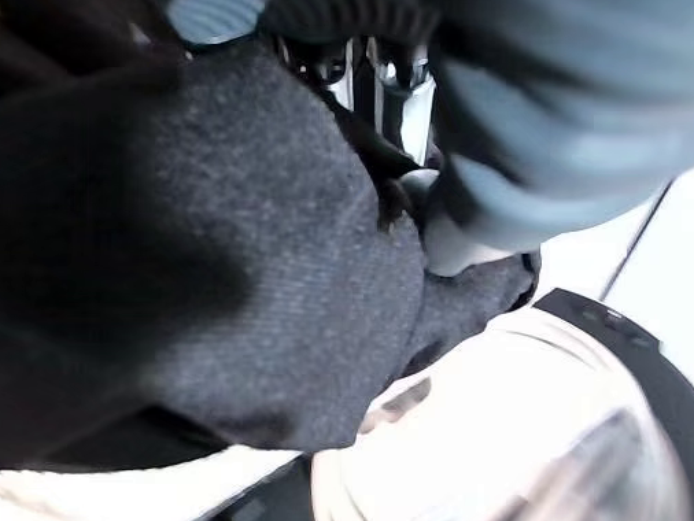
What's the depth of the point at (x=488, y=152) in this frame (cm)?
7.6 centimeters.
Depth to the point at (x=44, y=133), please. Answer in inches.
3.3 inches.
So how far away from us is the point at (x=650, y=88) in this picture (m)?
0.064 meters.
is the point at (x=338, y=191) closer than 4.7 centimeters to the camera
Nope.
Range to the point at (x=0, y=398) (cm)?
8.3 centimeters.
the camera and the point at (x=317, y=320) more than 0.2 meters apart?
Nope.
